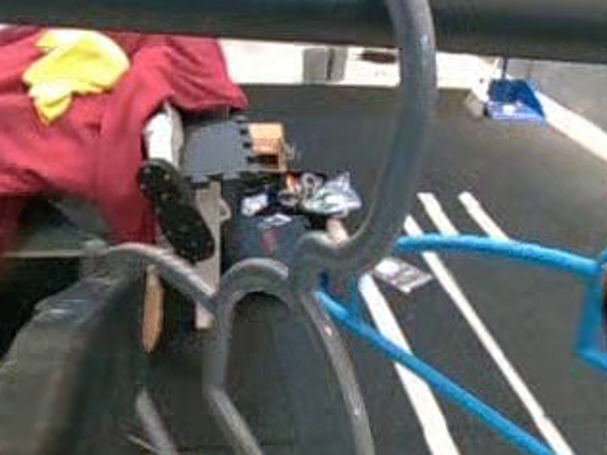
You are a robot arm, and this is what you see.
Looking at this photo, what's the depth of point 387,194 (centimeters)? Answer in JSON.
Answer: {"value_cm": 15.4}
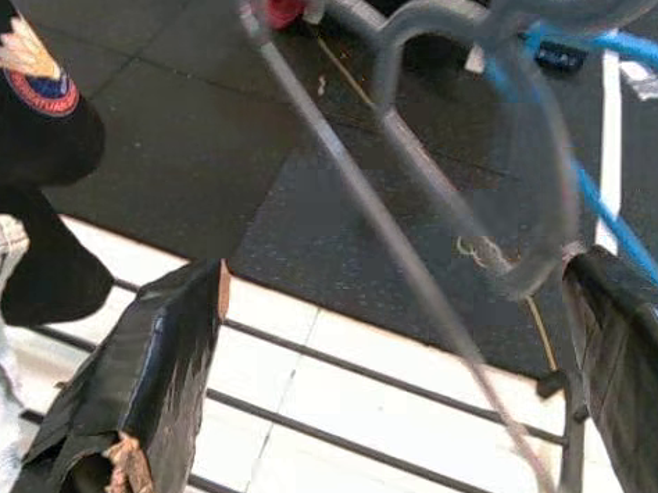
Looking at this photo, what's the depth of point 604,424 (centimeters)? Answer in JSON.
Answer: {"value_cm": 9.0}
